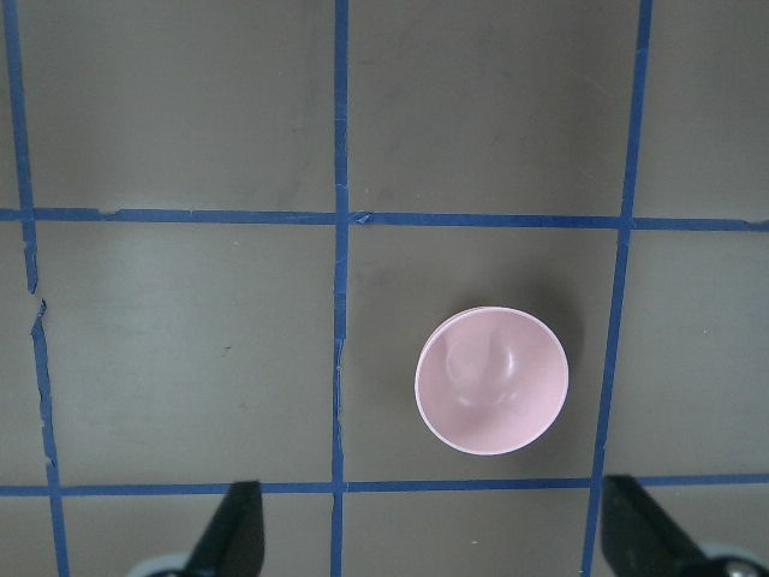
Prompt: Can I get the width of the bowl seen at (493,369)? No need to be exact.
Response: 12 cm

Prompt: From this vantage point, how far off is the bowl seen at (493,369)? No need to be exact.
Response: 48 cm

